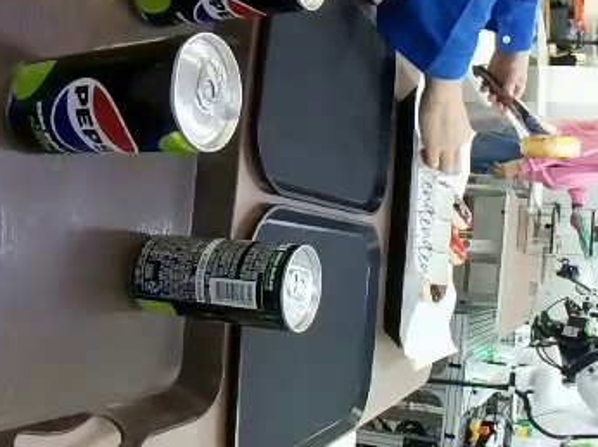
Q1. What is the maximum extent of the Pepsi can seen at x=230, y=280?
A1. 12.0 cm

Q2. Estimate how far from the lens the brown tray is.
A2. 29.3 cm

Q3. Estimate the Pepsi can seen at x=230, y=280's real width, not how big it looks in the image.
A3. 4.6 cm

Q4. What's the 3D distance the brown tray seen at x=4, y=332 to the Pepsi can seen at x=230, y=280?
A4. 13.1 cm

